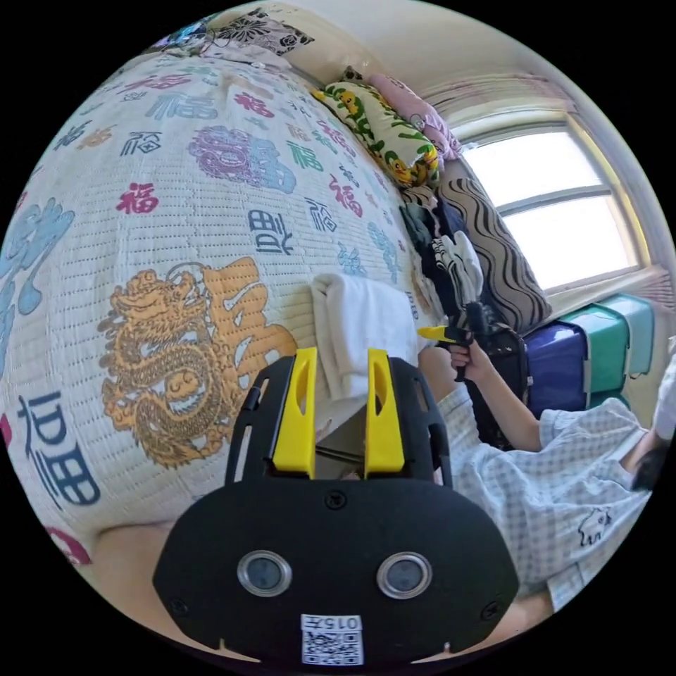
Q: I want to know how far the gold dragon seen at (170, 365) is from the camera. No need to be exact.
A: approximately 0.12 meters
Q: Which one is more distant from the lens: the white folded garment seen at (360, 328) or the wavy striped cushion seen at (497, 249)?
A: the wavy striped cushion
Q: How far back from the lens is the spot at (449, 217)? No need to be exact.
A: approximately 0.72 meters
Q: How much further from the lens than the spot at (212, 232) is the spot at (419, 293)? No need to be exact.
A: approximately 0.48 meters
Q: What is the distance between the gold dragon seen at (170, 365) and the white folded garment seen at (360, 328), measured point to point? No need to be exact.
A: approximately 0.21 meters
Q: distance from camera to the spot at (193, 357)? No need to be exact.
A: approximately 0.14 meters
